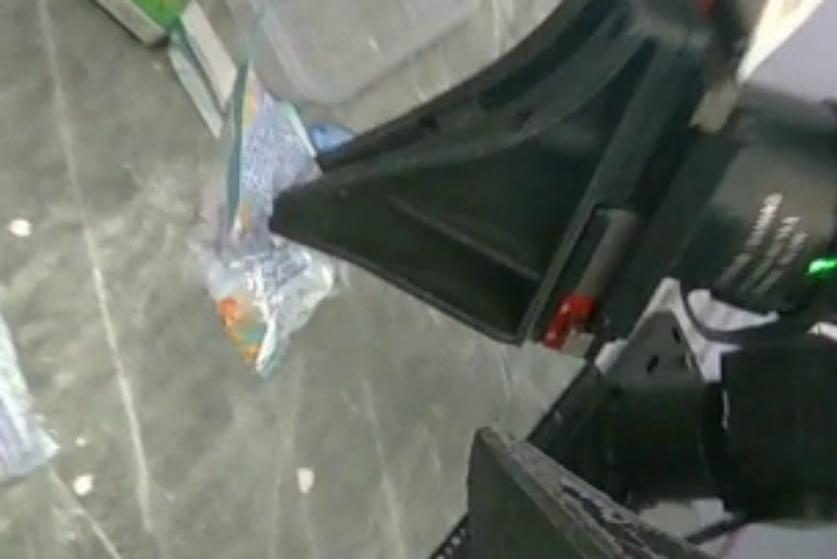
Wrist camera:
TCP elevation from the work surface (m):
0.228
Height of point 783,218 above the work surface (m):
0.226
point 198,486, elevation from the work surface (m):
0.000
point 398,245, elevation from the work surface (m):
0.137
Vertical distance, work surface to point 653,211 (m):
0.206
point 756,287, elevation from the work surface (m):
0.212
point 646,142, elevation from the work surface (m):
0.212
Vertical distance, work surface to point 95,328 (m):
0.000
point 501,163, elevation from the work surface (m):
0.177
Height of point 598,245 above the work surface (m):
0.189
